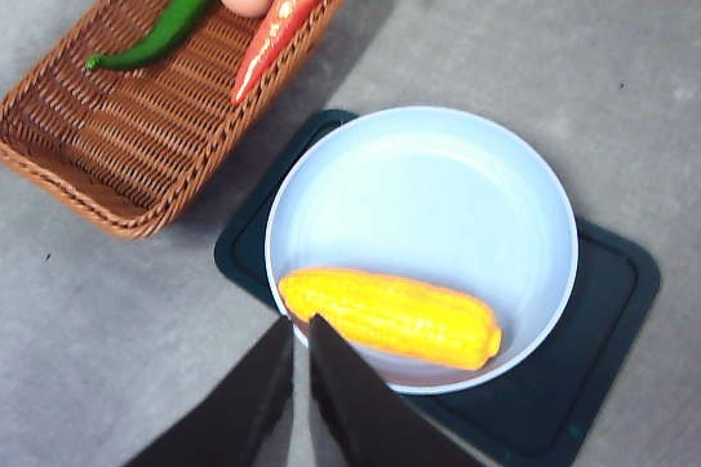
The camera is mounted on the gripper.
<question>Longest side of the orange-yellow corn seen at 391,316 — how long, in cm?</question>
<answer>13.7</answer>
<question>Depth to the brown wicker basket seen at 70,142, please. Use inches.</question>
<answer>19.9</answer>
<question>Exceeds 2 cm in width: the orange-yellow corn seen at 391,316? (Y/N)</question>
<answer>Y</answer>
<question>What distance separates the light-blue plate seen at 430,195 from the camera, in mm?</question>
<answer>419</answer>
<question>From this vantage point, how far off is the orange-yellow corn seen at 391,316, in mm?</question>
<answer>343</answer>
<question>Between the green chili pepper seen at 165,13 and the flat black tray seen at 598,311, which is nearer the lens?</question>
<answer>flat black tray</answer>
